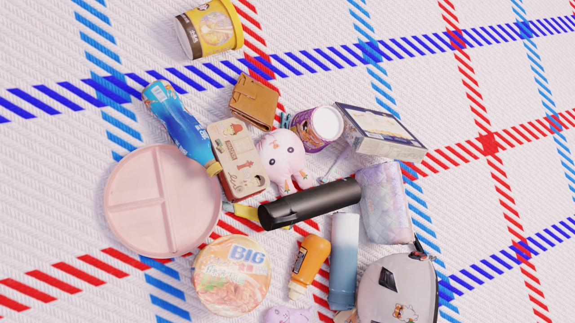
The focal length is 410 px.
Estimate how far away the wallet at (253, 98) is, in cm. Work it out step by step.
Edges: (232, 90), (275, 114)
True span ≈ 10.8 cm
Apparent span = sqrt((275 - 232)^2 + (114 - 90)^2) = 49 px
Distance from the camera = focal length * true span / apparent span = 410 * 10.8 / 49 = 90.4 cm
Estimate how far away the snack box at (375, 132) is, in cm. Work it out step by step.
Edges: (334, 103), (427, 152)
True span ≈ 25.0 cm
Apparent span = sqrt((427 - 334)^2 + (152 - 103)^2) = 105 px
Distance from the camera = focal length * true span / apparent span = 410 * 25.0 / 105 = 97.6 cm
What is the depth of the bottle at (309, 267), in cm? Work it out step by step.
Edges: (321, 237), (290, 299)
True span ≈ 15.4 cm
Apparent span = sqrt((321 - 290)^2 + (299 - 237)^2) = 69 px
Distance from the camera = focal length * true span / apparent span = 410 * 15.4 / 69 = 91.5 cm
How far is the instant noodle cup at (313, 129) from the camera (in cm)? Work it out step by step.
Edges: (299, 138), (338, 111)
True span ≈ 11.0 cm
Apparent span = sqrt((338 - 299)^2 + (138 - 111)^2) = 47 px
Distance from the camera = focal length * true span / apparent span = 410 * 11.0 / 47 = 96.0 cm
